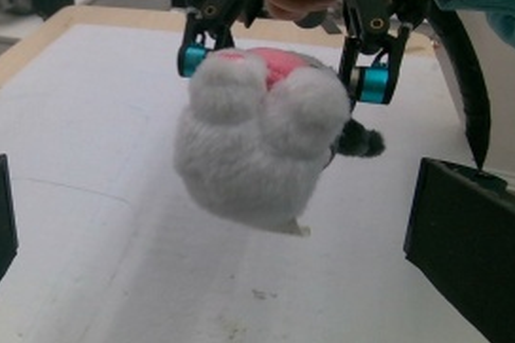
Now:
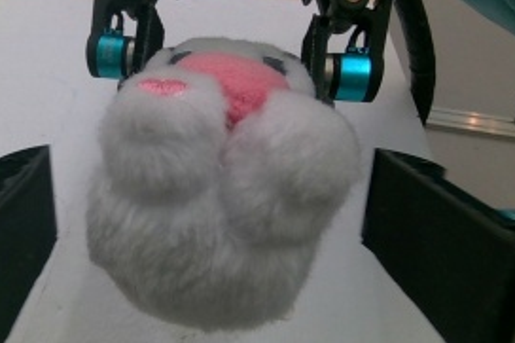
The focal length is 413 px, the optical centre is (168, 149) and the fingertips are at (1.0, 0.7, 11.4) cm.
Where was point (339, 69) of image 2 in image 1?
[363, 77]
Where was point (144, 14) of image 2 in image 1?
[221, 31]
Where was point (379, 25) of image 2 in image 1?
[397, 48]
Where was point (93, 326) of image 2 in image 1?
[154, 312]
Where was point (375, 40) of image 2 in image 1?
[394, 58]
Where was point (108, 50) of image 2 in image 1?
[193, 56]
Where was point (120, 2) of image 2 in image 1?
[204, 25]
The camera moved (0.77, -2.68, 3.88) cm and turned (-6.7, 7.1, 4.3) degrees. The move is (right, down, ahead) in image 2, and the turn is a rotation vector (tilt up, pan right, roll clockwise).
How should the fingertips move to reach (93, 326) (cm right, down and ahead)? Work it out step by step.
In image 1: (154, 312)
Lens distortion: small
With the camera's turn undone = (154, 312) rotated by (6.7, -7.1, -4.3) degrees = (114, 262)
Shift in y = 262 - 326 = -64 px
Pixels from centre = 262 - 149 = 113 px
Depth = (focal length * move down - pixels from centre * move ahead) / shift = (413 * (-2.68) - 113 * 3.88) / (-64) = (-1106.84 - 438.44) / (-64) = -1545.28 / (-64) = 24.1 cm
Right of the camera = (x - centre x) * depth / focal length = (93 - 168) * 24.1 / 413 = -4.4 cm
Down from the camera = (y - centre y) * depth / focal length = (326 - 149) * 24.1 / 413 = 10.3 cm
Offset = (right, down, depth) - fingertips = (-4.4, 10.3, 24.1) - (1.0, 0.7, 11.4) = (-5.4, 9.6, 12.7) cm
Would the fingertips close on that exact spot? no
